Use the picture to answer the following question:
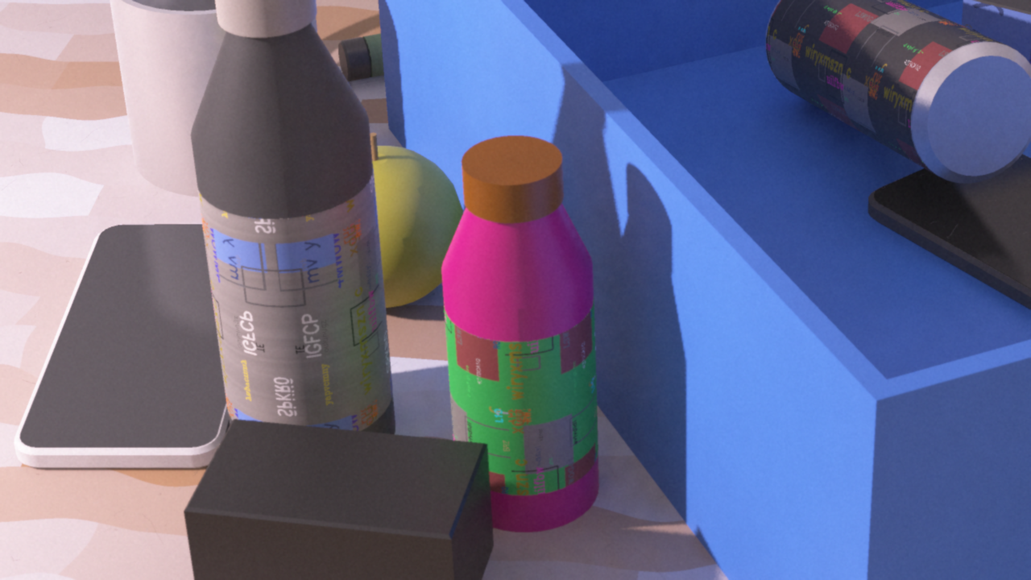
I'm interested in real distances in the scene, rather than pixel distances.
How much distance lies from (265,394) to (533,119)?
131mm

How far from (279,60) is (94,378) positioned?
16.6 cm

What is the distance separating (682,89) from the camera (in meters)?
0.963

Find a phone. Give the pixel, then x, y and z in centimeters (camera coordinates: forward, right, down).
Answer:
(132,360), at (80.0, -13.4, 2.5)

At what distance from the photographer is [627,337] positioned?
2.409ft

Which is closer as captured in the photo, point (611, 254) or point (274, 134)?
point (274, 134)

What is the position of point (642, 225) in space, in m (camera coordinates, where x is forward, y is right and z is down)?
(0.698, 0.039, -0.020)

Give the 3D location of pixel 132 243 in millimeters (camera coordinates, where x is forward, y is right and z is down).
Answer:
(867, -145, -18)

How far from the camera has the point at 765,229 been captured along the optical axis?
0.866 metres

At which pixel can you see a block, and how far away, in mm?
(340, 507), 671 mm

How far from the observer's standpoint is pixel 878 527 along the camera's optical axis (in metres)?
0.594

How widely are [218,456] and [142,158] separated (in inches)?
10.00

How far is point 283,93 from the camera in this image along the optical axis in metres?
0.684

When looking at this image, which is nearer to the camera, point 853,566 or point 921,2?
point 853,566

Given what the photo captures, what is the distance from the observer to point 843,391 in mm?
588

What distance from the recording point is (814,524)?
62.7cm

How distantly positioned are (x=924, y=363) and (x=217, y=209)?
252 mm

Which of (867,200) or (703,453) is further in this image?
(867,200)

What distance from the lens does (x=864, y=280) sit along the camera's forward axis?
0.833 m
